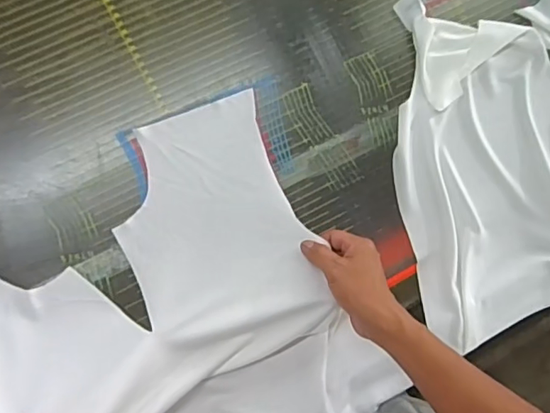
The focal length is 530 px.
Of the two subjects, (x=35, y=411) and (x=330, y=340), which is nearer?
(x=35, y=411)

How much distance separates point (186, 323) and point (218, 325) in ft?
0.116

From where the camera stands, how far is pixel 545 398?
143.9 cm

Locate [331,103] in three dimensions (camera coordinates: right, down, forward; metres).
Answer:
(0.071, -0.127, 0.648)

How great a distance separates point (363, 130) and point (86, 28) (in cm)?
34.1

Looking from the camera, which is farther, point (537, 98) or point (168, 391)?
point (537, 98)

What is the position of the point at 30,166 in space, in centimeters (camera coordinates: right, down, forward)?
(-26.7, -4.4, 62.5)

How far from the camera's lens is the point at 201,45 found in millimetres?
641

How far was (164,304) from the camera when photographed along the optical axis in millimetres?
615

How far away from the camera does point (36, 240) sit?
0.628 meters

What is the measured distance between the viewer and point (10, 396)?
580mm

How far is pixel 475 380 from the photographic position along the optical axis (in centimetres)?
46.4

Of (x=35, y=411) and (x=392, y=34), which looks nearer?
(x=35, y=411)

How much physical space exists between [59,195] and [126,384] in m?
0.224

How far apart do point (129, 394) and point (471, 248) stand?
43.4 centimetres

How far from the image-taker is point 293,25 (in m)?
0.645

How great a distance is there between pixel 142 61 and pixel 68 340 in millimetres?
324

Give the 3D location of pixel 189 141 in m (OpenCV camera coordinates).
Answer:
(-0.097, -0.076, 0.638)

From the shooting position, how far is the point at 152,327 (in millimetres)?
606

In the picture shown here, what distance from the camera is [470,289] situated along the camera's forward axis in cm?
63.3

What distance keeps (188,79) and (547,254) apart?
0.495 m
